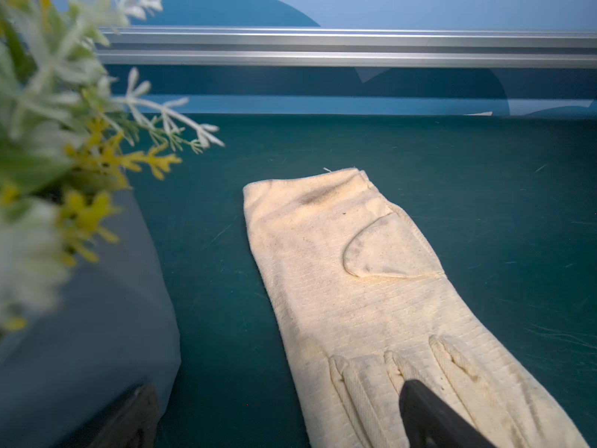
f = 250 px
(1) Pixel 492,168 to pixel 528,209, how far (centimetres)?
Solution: roughly 5.8 centimetres
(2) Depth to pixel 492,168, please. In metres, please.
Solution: Roughly 0.305 metres.
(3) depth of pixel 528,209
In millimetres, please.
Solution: Estimated at 270 millimetres.
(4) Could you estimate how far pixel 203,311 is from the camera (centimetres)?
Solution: Depth: 17.7 centimetres.
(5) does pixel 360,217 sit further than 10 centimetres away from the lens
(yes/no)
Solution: Yes.
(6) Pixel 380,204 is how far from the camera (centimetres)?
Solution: I'd estimate 25.1 centimetres.
